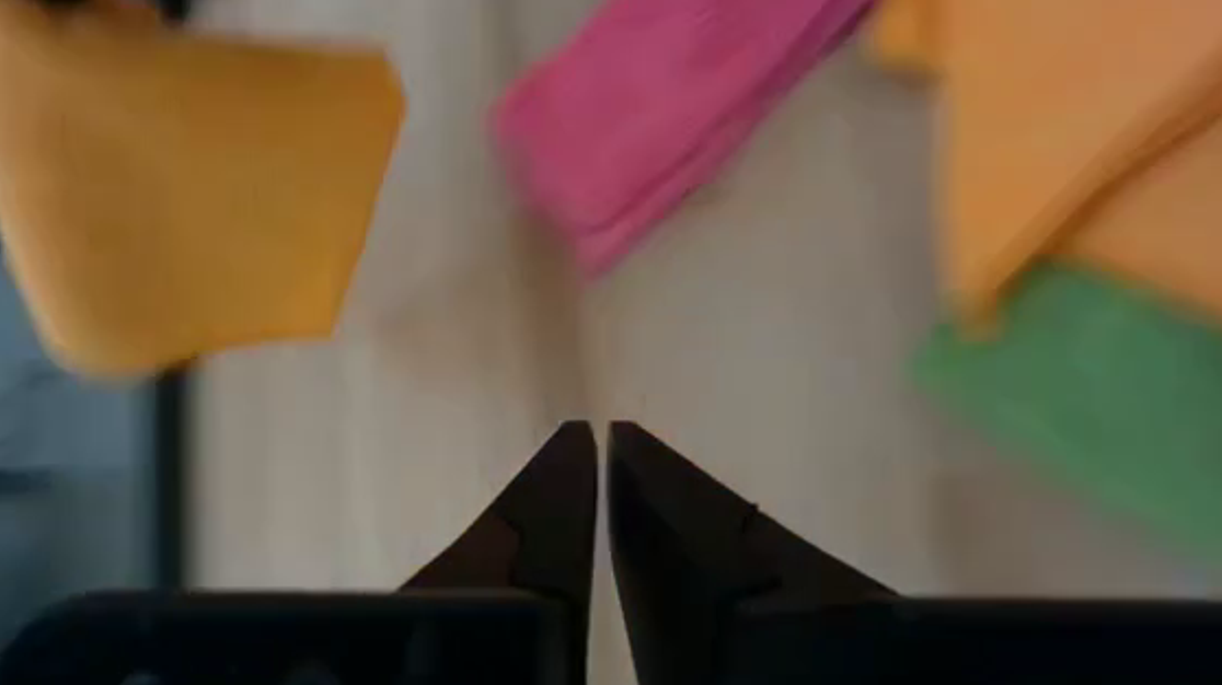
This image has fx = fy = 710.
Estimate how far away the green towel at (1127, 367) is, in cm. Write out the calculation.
Real size ≈ 5.1 cm
Opposite edges: (1066, 482), (1164, 299)
Size in pixels = √((1164 − 1066)² + (482 − 299)²) = 208 px
Distance = focal length × real size / size in pixels = 710 × 5.1 / 208 = 17.4 cm
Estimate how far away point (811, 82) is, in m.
0.25
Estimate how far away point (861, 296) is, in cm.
23.0
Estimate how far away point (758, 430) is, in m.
0.24
